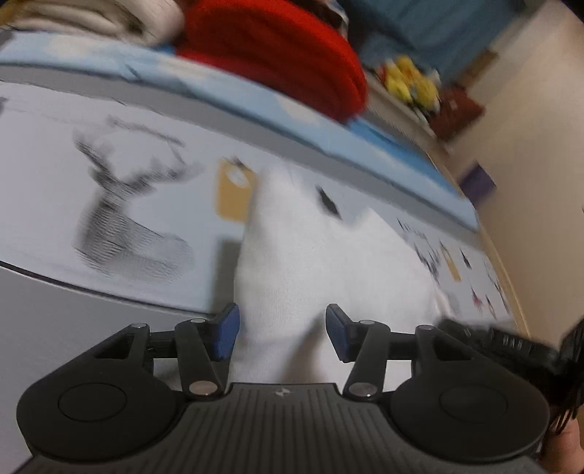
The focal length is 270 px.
(1) Which one is closer up, pixel (338, 103) or pixel (236, 224)?
Solution: pixel (236, 224)
(2) Give the depth of pixel (179, 82) relative to the camera. Answer in inches. Digits only.
Solution: 16.8
(3) Between pixel (195, 254) and pixel (179, 82), what's the distance? Answer in inches. Digits only.
Solution: 14.6
(4) Please estimate how far pixel (439, 162) lies from pixel (236, 224). Answer in inches. Digits only.
Solution: 56.6
(5) Work out whether pixel (365, 82) or pixel (195, 254) is the more distant one.
Solution: pixel (365, 82)
